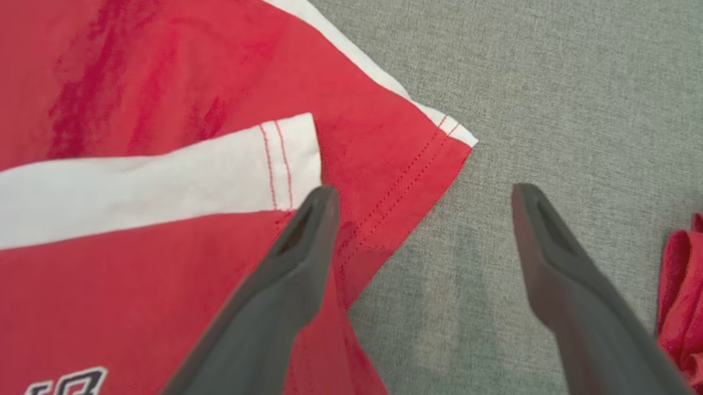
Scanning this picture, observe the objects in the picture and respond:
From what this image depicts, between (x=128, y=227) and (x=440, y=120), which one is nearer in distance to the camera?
(x=128, y=227)

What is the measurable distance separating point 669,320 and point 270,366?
0.569ft

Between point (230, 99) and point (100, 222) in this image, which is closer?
point (100, 222)

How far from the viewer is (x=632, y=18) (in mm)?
202

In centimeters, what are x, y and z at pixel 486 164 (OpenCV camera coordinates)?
(5.9, -1.4, 18.3)

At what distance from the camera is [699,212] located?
0.182 metres

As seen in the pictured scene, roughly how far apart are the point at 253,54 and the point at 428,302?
4.77 inches

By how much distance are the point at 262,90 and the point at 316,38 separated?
1.21 inches

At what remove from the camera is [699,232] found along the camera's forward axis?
17.5cm

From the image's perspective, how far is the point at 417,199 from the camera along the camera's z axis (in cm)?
17.0

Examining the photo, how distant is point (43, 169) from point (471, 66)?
16.4 cm

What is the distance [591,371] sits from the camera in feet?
0.209

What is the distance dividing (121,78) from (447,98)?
13.0 centimetres

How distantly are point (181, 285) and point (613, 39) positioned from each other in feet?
0.718

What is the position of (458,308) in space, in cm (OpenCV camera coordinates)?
(4.3, 4.4, 17.4)

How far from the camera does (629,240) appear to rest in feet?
0.590

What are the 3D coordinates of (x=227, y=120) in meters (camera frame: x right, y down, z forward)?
(-0.047, -0.029, 0.172)

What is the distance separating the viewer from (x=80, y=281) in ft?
0.464

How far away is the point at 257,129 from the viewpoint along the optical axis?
148 mm

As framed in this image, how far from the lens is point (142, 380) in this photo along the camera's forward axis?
0.135 m

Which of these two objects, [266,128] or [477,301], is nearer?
[266,128]
